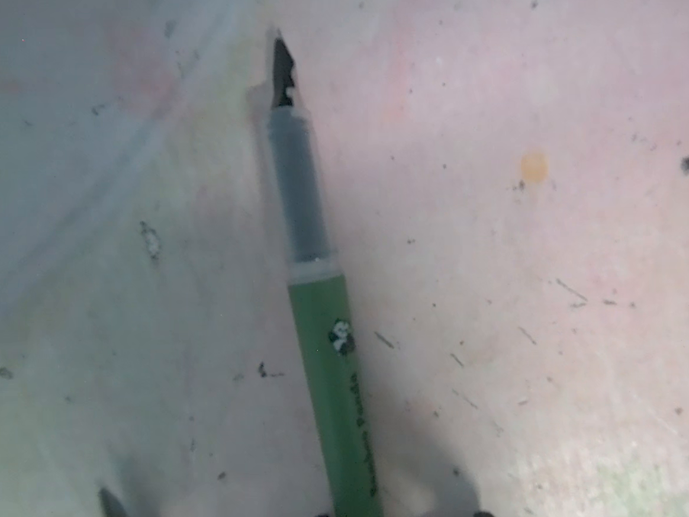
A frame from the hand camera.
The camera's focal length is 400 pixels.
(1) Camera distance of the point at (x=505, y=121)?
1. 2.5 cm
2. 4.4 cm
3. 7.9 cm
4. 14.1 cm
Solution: 3
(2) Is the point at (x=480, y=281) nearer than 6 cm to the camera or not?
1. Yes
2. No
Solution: 2
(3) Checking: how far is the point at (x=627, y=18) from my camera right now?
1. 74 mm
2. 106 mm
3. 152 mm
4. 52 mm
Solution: 1
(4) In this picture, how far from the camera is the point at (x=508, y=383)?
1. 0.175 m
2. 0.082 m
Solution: 2
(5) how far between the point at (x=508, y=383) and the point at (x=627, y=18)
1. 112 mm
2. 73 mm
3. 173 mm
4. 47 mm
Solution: 2
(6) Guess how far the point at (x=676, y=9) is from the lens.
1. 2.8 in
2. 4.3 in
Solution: 1
